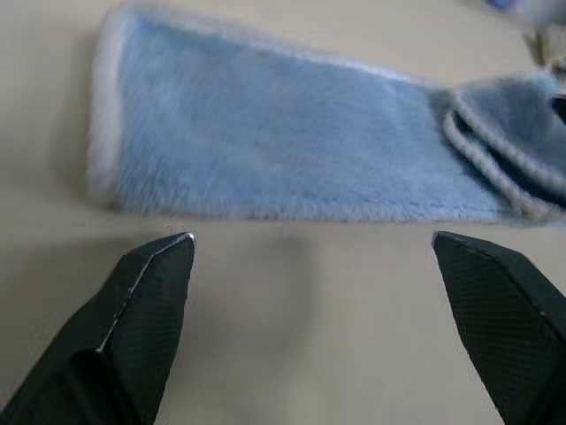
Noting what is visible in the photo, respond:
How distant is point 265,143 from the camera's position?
0.475 ft

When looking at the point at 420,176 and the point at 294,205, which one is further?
the point at 420,176

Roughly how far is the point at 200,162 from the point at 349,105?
0.100m

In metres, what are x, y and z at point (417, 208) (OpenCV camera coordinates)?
(0.065, -0.002, 0.168)

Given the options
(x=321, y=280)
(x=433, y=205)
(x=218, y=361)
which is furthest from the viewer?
(x=433, y=205)

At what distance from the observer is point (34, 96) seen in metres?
0.119

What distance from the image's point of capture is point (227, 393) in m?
0.093

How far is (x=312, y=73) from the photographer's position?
184 millimetres

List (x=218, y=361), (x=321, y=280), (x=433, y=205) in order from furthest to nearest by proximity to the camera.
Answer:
(x=433, y=205) > (x=321, y=280) > (x=218, y=361)

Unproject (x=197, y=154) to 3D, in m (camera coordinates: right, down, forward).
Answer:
(-0.030, -0.021, 0.125)

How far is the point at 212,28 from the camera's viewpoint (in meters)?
0.161

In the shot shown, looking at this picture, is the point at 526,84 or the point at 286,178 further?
the point at 526,84

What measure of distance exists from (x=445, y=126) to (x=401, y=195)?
0.079m

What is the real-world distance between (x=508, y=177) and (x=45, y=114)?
0.228 metres

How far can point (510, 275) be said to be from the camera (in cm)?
6.9

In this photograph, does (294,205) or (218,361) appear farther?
(294,205)

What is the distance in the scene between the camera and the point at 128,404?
6.1cm

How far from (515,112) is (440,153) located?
0.059 meters

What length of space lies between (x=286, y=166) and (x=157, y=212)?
0.055 metres

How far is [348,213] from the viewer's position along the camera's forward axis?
148 mm

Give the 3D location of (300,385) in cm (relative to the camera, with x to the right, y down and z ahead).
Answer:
(0.6, 5.3, 10.6)

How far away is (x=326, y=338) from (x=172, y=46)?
131 mm

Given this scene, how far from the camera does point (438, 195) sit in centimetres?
18.0
